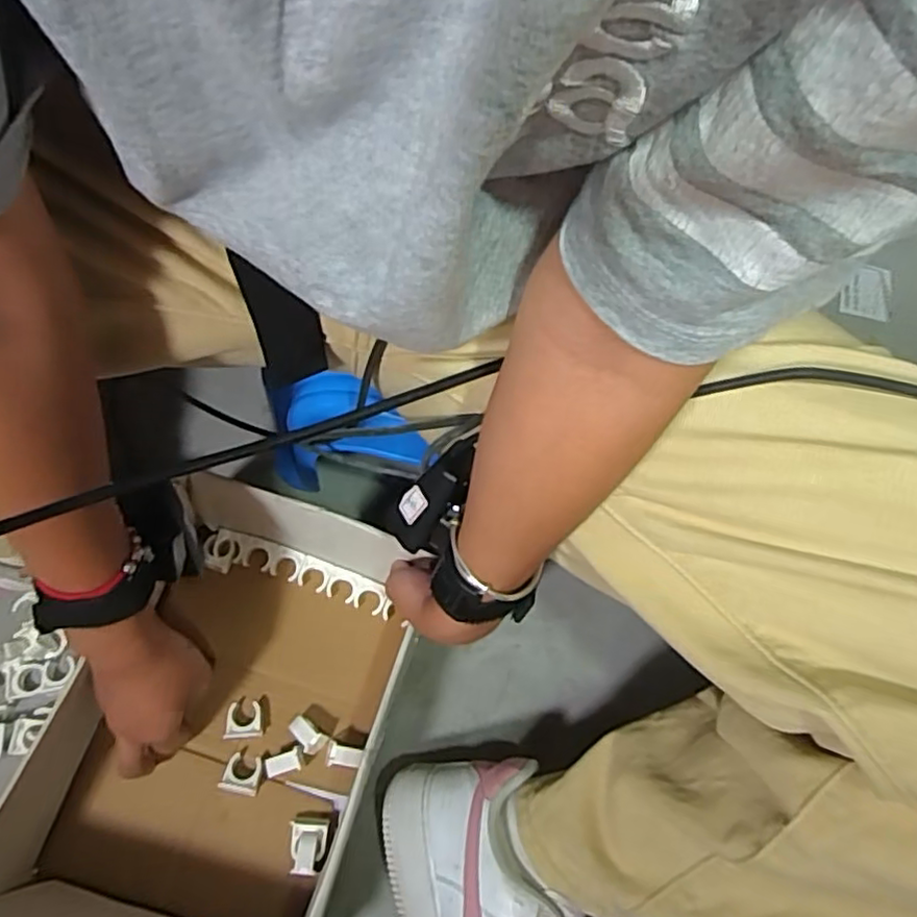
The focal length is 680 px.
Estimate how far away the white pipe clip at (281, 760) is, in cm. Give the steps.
Edges: (264, 768), (303, 756)
Real size ≈ 3.2 cm
Apparent size = √((303 − 264)² + (768 − 756)²) = 41 px
Depth = focal length × real size / apparent size = 680 × 3.2 / 41 = 53.1 cm
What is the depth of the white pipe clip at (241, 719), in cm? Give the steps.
Edges: (243, 698), (243, 739)
Real size ≈ 3.3 cm
Apparent size = 739 − 698 = 41 px
Depth = focal length × real size / apparent size = 680 × 3.3 / 41 = 54.7 cm
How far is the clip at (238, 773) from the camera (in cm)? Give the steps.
Edges: (243, 750), (227, 791)
Real size ≈ 3.4 cm
Apparent size = √((243 − 227)² + (791 − 750)²) = 44 px
Depth = focal length × real size / apparent size = 680 × 3.4 / 44 = 52.5 cm
